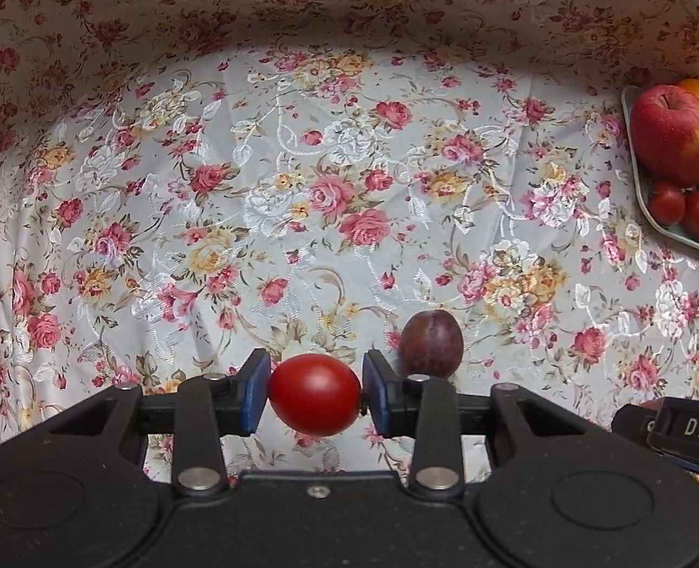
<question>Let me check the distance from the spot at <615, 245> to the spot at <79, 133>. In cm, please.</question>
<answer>~41.6 cm</answer>
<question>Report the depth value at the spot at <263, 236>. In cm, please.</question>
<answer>It's roughly 23.4 cm from the lens.</answer>
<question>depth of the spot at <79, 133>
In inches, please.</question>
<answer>The camera is 10.2 in from the spot at <79, 133>.</answer>
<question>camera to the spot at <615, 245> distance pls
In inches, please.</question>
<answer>Looks like 9.3 in.</answer>
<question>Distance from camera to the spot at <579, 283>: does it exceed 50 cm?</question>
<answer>no</answer>
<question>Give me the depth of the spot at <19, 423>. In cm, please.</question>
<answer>Its depth is about 17.8 cm.</answer>
